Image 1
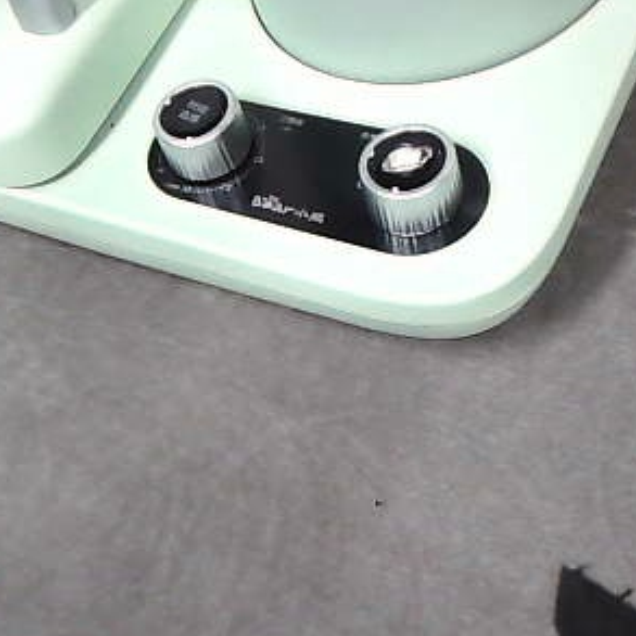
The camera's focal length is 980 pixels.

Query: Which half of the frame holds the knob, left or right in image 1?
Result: left
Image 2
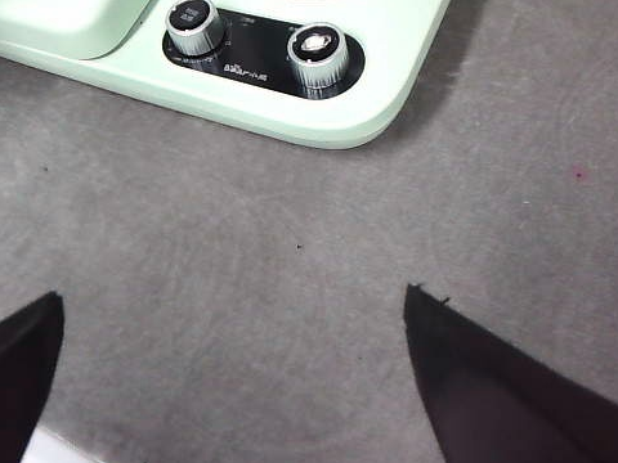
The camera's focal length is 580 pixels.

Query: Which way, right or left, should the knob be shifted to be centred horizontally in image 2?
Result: right
